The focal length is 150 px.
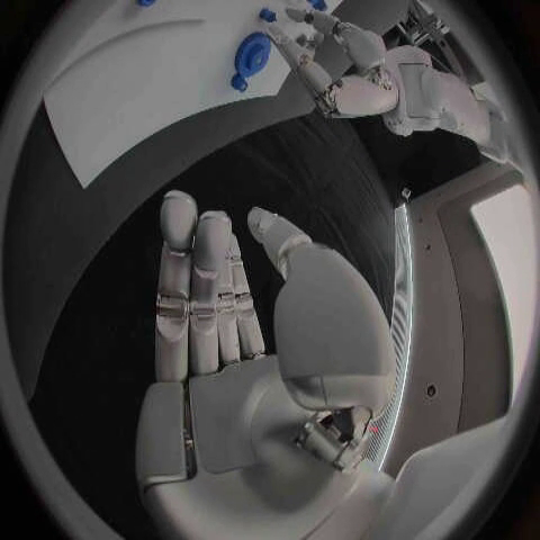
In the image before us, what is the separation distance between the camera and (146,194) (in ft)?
0.66

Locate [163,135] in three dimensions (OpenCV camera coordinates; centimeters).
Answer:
(-13.9, -14.5, 14.4)

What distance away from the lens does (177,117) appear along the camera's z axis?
141 mm

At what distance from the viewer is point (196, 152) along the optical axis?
0.24 meters

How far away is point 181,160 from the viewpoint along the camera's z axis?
8.78 inches

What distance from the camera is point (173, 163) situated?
0.692 ft

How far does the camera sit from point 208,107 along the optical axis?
170mm

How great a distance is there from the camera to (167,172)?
21.3 centimetres

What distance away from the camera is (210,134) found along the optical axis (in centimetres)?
23.4

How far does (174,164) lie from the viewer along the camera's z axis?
21.7 cm
